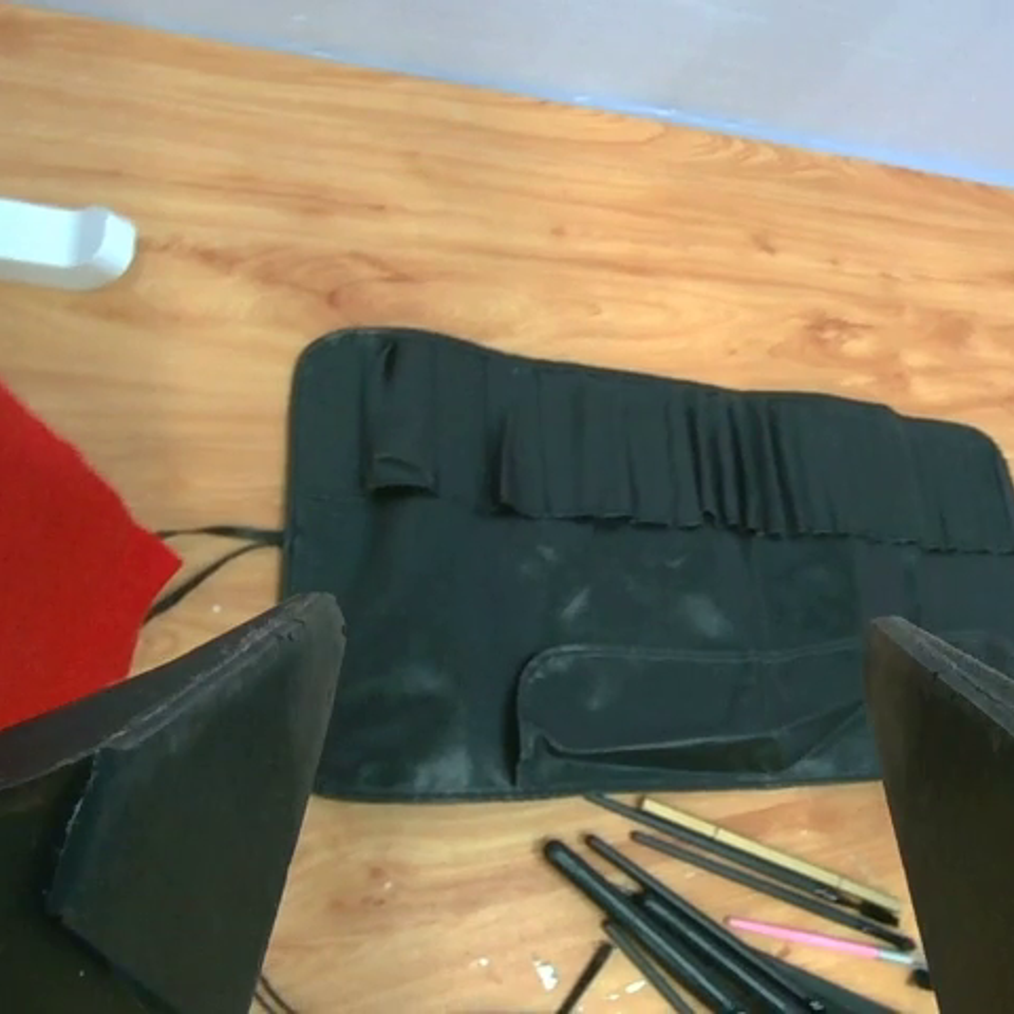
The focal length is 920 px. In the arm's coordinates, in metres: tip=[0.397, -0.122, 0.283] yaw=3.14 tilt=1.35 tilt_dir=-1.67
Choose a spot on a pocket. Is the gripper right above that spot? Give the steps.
Pocket: pixel (641, 717)
Going straight down, the gripper lands at: (346, 825)
Offset right in the picture ≈ 0.129 m
Offset up in the picture ≈ 0.057 m
Picture right, in the arm's axes = (cos(yaw), sin(yaw)) = (cos(3.14), sin(3.14)) = (-1.000, 0.002)
Picture up, in the arm's axes = (-sin(yaw), cos(yaw)) = (-0.002, -1.000)
Move = offset right × picture right + offset up × picture up = 0.129 × (-1.000, 0.002) + 0.057 × (-0.002, -1.000) = (-0.129, -0.057) m
Goal = tip + move = (0.397, -0.122) + (-0.129, -0.057) = (0.268, -0.179) m
Length of the move = √((-0.129)² + (-0.057)²) = 0.141 m
Lined up (within 0.02 m)? 0.141 ≥ 0.02, so no
